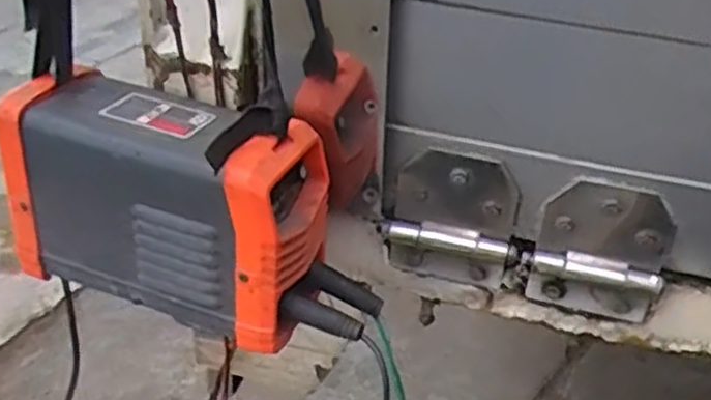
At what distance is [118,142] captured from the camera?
22.82 inches

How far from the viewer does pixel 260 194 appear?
1.778 feet

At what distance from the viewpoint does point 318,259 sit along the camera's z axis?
26.24 inches

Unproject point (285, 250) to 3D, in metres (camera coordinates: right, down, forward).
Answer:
(-0.053, 0.037, 0.591)

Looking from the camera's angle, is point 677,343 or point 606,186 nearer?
point 606,186

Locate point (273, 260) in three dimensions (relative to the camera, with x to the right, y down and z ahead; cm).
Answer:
(-6.0, 4.4, 57.7)

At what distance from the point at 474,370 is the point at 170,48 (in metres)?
1.723

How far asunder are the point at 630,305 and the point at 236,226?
1.126ft

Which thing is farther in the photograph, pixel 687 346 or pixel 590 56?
pixel 590 56

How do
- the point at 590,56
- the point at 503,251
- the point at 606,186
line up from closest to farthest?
the point at 606,186 → the point at 503,251 → the point at 590,56

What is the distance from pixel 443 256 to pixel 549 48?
0.214m

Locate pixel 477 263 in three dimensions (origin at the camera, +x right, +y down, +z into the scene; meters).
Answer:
(0.107, 0.056, 0.688)

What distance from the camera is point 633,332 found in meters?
0.683

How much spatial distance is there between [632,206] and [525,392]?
1.570m

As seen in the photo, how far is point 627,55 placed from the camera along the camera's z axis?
76.2cm

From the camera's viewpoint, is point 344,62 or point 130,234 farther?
point 344,62

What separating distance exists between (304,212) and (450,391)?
155.0cm

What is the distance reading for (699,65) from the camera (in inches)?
30.43

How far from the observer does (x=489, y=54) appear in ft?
2.232

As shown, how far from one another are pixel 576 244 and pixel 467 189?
0.332 feet

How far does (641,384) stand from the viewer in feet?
6.133

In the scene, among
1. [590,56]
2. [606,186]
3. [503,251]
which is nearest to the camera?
[606,186]

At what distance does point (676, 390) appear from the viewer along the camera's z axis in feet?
6.007
